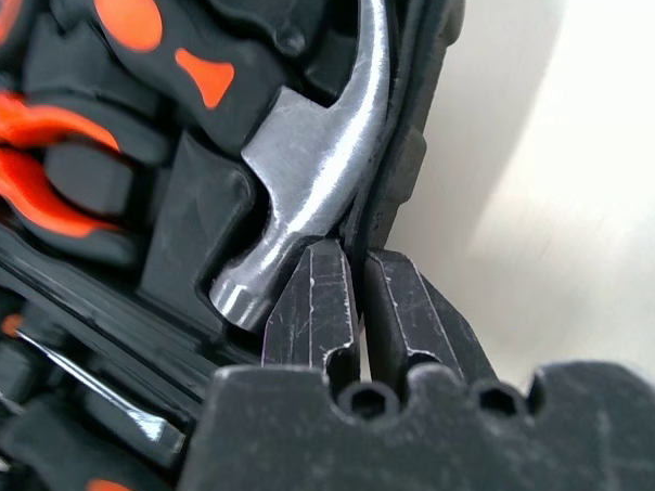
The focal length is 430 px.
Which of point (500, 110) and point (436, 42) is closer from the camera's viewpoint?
point (436, 42)

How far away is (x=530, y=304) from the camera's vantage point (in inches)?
4.80

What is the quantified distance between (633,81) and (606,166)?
0.026m

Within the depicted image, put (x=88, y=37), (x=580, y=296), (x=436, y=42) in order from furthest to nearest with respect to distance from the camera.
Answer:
(x=88, y=37)
(x=580, y=296)
(x=436, y=42)

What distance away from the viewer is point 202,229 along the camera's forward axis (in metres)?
0.129

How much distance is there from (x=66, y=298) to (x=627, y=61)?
20.4 cm

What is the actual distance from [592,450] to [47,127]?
0.181 m

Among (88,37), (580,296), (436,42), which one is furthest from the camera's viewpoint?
(88,37)

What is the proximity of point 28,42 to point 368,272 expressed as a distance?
0.527 ft

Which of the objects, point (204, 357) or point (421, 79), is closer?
point (421, 79)

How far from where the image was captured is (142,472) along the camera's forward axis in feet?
0.458

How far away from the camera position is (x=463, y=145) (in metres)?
0.137

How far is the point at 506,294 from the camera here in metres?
0.125

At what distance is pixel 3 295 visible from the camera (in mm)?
178

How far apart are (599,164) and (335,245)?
0.083 meters

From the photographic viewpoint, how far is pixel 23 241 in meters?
0.170

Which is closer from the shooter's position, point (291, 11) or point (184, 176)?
point (291, 11)

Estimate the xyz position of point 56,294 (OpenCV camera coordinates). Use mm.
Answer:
(-105, 19, 164)

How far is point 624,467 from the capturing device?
1.64 inches

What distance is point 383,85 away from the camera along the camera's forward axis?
0.097 meters

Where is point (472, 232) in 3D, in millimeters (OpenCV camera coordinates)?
(44, -4, 131)

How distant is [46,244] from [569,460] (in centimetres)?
18.6

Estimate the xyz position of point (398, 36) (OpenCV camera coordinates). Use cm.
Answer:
(1.6, -4.8, 9.8)
